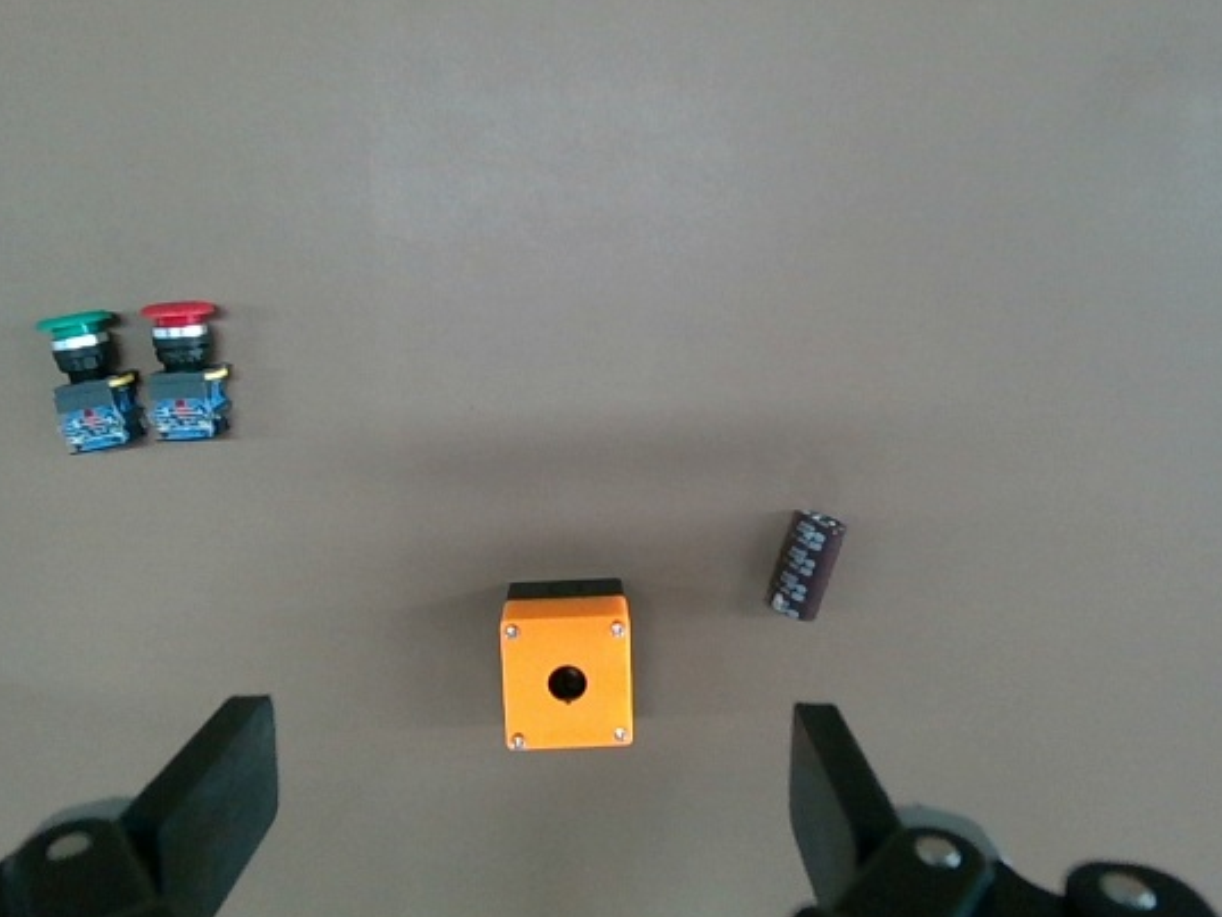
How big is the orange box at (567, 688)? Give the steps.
True span ≈ 9.3 cm
Edges: (565, 583), (569, 747)
Span in pixels = √((569 - 565)² + (747 - 583)²) = 164 px
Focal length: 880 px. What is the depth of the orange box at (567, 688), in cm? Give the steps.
Distance from the camera = focal length · true span / span in pixels = 880 · 9.3 / 164 = 49.9 cm
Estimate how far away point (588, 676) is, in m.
0.494
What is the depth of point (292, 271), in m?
0.515
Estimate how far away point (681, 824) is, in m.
0.580
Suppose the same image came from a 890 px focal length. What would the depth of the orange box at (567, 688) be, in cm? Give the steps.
Distance from the camera = focal length · true span / span in pixels = 890 · 9.3 / 164 = 50.5 cm
